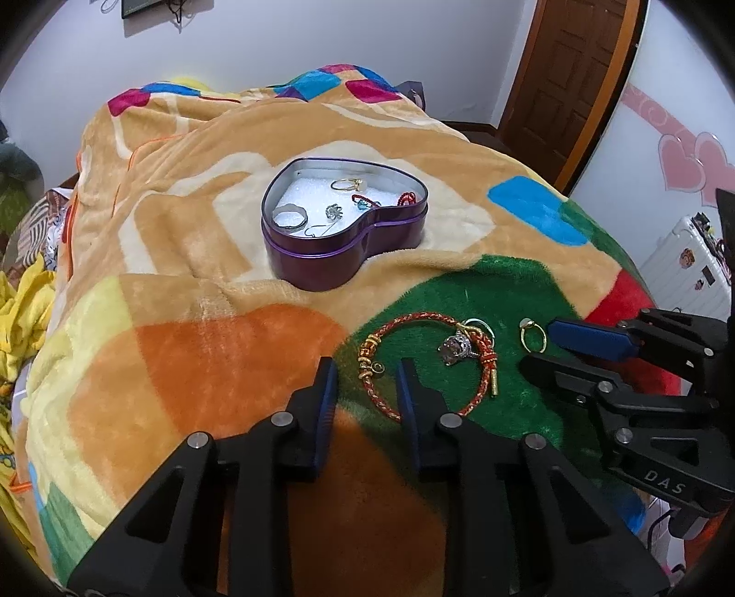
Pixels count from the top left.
how far away is pixel [385, 347] from the camera in this shot
(in mm) No need to be exact.
=> 131
What distance is pixel [354, 278] from the camera at (mm)? No need to be exact.
=> 155
Which is closer to where the photo was taken from, pixel [510, 159] or pixel [268, 227]?
=> pixel [268, 227]
Does pixel [265, 416] appear closer to the camera than pixel [566, 104] in this picture?
=> Yes
What's the range from the camera to pixel [505, 110] (mm)? No need to be exact.
=> 1598
